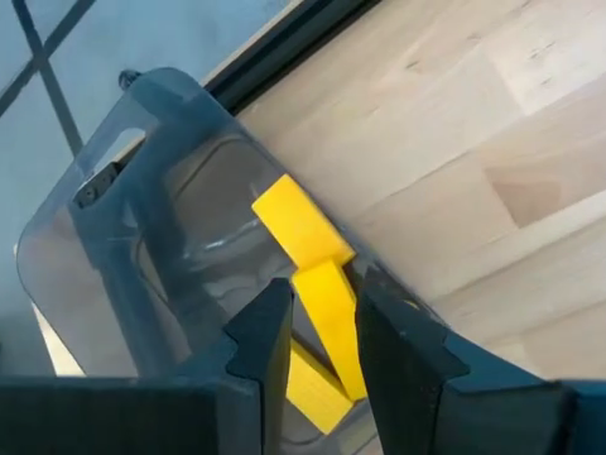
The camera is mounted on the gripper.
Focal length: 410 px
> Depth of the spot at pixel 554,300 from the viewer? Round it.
8 inches.
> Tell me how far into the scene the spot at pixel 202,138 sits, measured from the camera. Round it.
Maybe 11 inches.
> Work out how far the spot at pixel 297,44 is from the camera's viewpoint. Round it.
Looks like 10 inches.
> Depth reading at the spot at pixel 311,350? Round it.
That's 9 inches.
